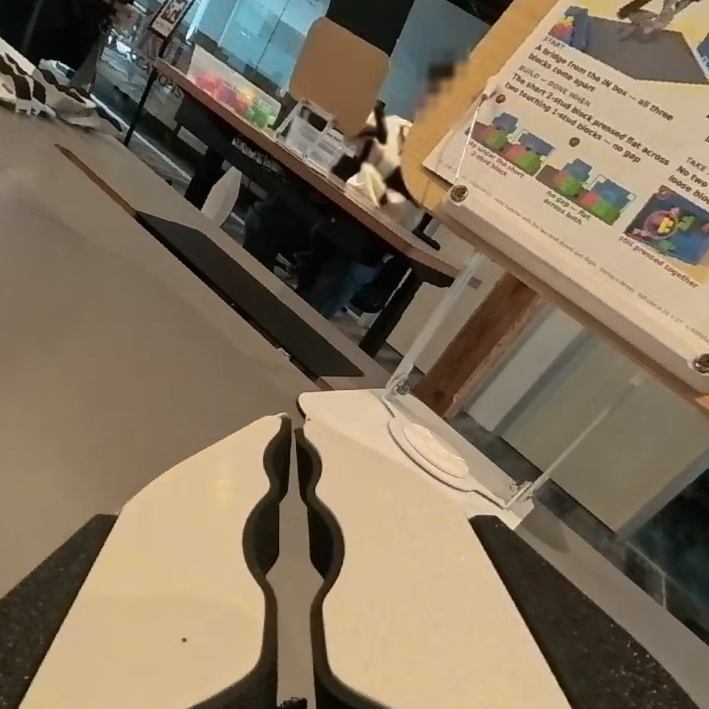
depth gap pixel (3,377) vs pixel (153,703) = 18.5 cm
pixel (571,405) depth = 376.7 cm
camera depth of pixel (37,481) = 20.1 cm
